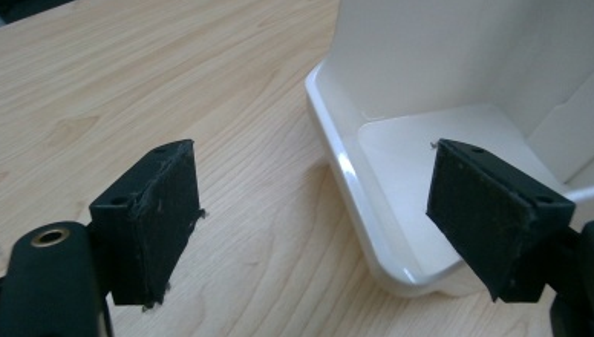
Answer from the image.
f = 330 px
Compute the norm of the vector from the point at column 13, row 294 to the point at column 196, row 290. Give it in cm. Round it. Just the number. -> 13
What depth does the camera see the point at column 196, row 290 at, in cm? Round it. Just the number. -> 17
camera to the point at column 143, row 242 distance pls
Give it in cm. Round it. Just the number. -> 7
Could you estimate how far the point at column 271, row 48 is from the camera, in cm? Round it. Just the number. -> 31
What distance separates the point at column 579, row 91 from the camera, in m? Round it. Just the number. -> 0.21
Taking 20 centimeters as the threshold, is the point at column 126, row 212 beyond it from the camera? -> no
